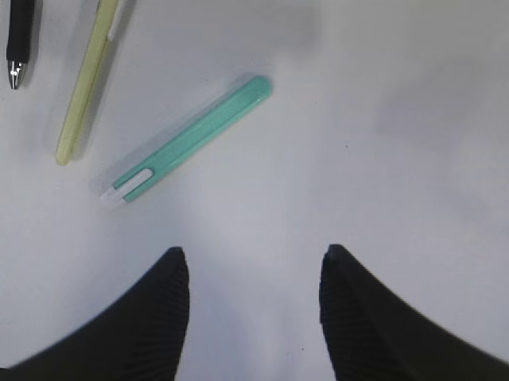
How far does the teal knife at 187,143 lie from the point of view of this shot?
around 246 mm
Is the teal knife at 187,143 to the gripper's left or to its right?
left
